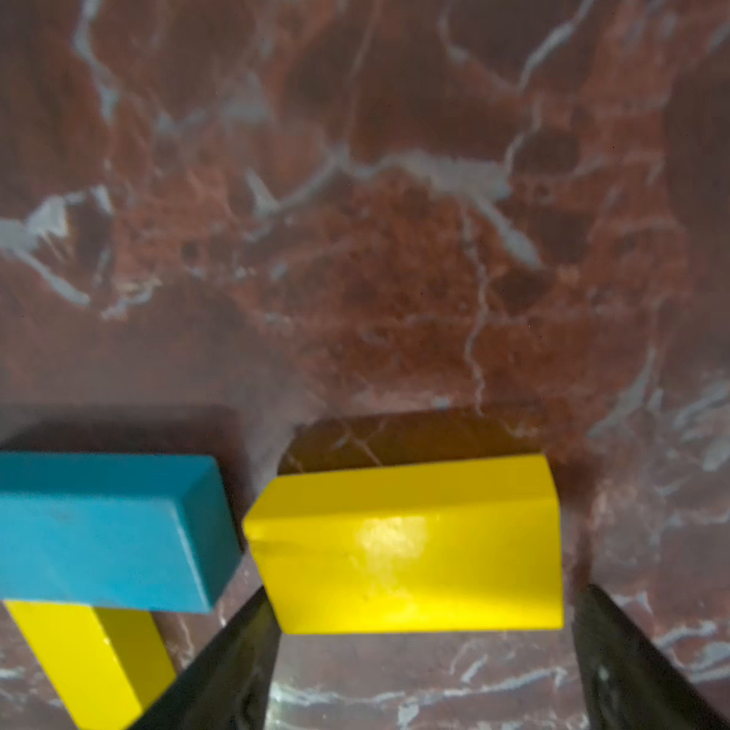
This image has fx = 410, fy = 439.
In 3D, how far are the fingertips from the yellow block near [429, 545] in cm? 2.9 cm in a straight line.
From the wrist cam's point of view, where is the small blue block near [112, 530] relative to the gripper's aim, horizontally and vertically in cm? 6.5 cm to the left and 2.2 cm up, roughly.
